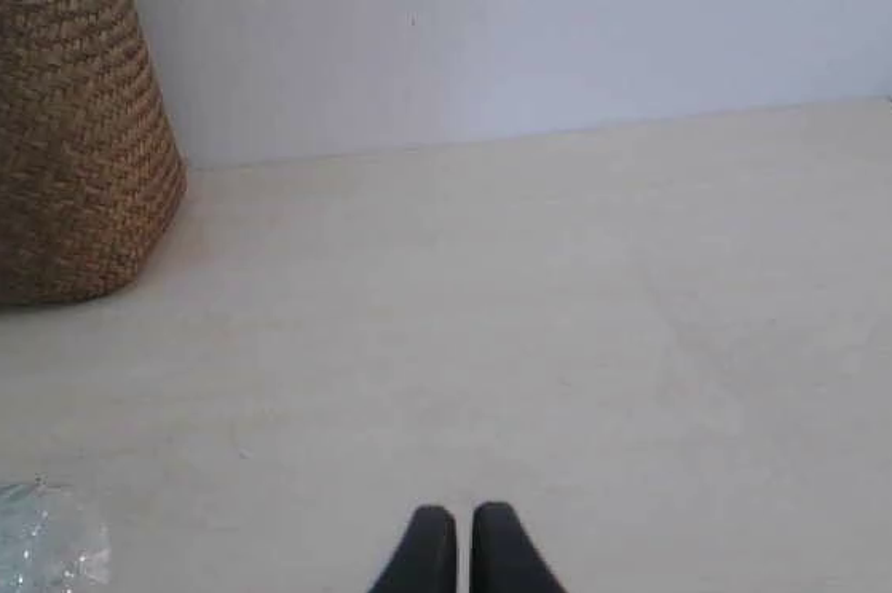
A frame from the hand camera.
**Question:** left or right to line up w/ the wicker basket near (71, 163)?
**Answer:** Left, judging by the image.

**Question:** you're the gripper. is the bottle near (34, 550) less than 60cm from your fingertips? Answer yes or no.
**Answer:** yes

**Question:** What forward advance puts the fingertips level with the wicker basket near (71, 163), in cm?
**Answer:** Approximately 36.8cm.

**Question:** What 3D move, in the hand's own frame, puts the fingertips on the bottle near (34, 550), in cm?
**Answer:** Shift 15.8cm to the left, 10.0cm down and 14.9cm forward.

